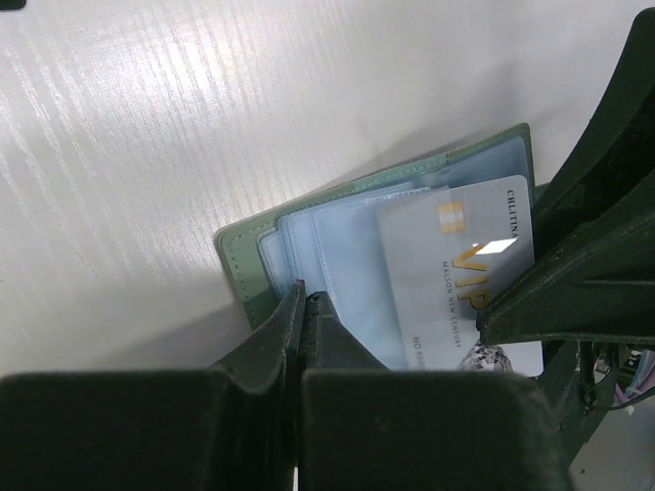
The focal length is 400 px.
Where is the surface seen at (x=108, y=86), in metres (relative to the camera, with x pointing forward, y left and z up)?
(0.111, 0.062, 0.046)

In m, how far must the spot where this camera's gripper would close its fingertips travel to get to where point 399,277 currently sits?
0.036

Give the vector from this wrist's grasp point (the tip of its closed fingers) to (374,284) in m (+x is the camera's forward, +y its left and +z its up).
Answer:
(0.011, -0.024, 0.005)

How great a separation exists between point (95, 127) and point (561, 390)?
0.366 metres

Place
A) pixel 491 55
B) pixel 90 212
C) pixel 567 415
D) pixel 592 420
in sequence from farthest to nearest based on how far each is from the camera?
pixel 592 420, pixel 567 415, pixel 491 55, pixel 90 212

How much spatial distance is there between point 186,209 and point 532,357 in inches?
5.44

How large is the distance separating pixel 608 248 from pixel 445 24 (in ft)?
0.421

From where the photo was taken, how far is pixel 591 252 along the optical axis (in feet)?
0.413

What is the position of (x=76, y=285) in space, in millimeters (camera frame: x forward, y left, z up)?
(112, 72, -10)

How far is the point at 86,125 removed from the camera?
0.109 m

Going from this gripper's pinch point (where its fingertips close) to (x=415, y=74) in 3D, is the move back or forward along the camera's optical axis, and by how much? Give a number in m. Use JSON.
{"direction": "forward", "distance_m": 0.031}

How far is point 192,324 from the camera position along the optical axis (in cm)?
13.4

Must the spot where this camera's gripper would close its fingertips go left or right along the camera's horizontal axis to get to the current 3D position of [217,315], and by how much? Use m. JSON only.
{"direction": "left", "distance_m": 0.033}

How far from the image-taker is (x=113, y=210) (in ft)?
0.379

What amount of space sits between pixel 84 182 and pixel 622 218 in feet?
0.525

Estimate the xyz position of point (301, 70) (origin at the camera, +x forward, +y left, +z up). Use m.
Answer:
(0.146, 0.011, 0.066)

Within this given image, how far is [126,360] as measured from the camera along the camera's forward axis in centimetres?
12.3

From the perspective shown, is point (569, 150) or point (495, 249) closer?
point (495, 249)

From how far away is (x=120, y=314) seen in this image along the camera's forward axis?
12.0 centimetres

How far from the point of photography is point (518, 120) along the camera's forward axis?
0.235 m

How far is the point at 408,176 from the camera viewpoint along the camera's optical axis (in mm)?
163

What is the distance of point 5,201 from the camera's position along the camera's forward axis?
3.97 inches

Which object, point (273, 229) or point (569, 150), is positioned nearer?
point (273, 229)

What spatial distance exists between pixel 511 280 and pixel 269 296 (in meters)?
0.089

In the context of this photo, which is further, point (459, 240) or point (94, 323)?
point (459, 240)

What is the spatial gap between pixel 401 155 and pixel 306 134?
0.052 meters

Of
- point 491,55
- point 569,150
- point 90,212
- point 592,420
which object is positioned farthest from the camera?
point 592,420
